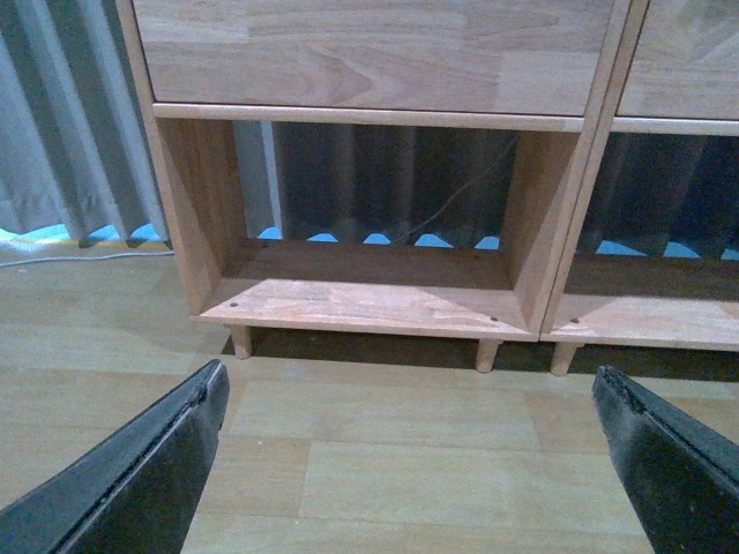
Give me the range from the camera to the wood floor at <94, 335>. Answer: The wood floor at <94, 335> sits about 91.4 centimetres away.
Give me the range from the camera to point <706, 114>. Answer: Point <706, 114> sits about 56.1 centimetres away.
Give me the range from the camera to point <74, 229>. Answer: Point <74, 229> sits about 110.6 centimetres away.
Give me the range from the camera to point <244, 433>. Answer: Point <244, 433> sits about 74.8 centimetres away.
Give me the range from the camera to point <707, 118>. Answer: Point <707, 118> sits about 56.4 centimetres away.
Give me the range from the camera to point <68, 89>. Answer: Point <68, 89> sits about 93.6 centimetres away.
